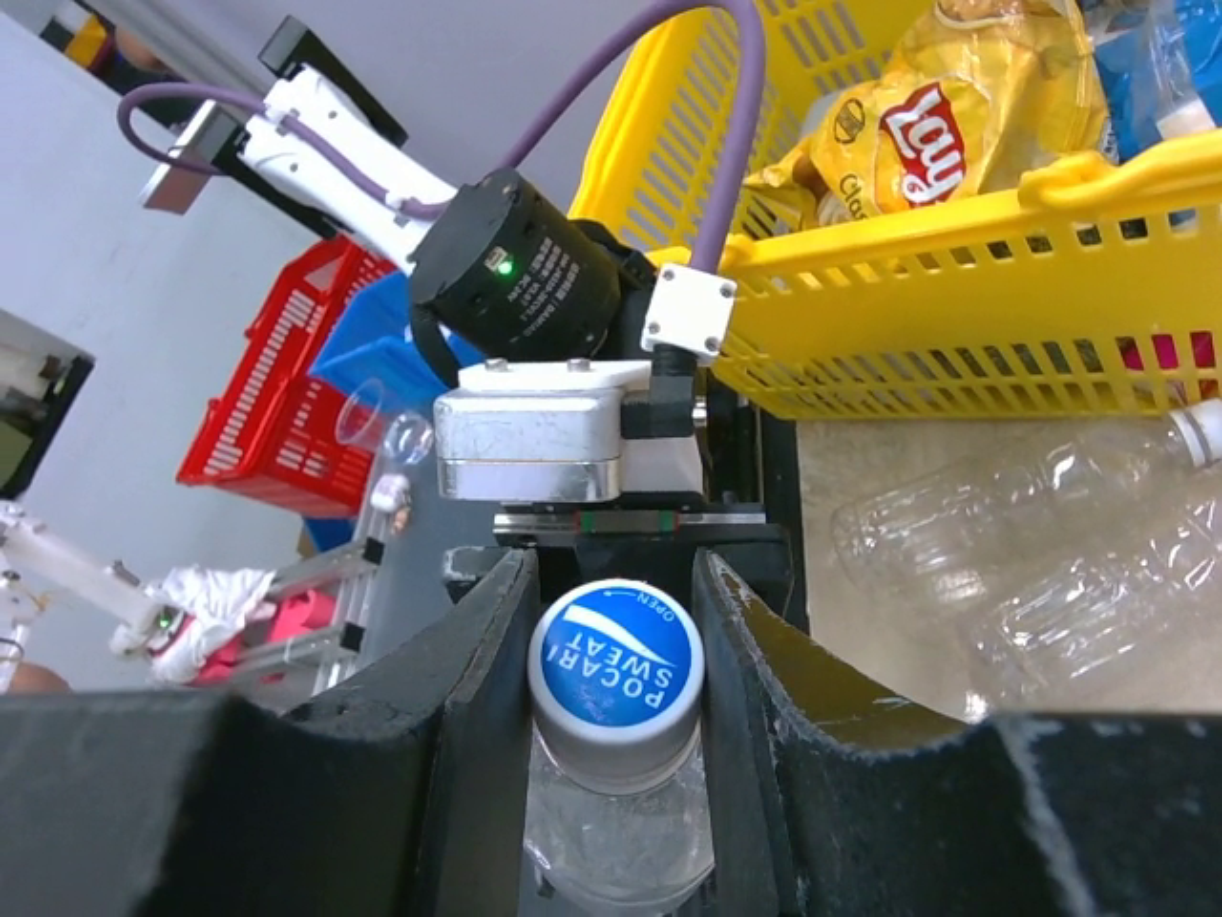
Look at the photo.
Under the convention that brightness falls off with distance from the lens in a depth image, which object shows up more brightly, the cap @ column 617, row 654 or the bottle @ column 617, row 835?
The cap.

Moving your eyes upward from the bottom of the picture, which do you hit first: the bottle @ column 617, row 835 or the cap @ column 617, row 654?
The bottle.

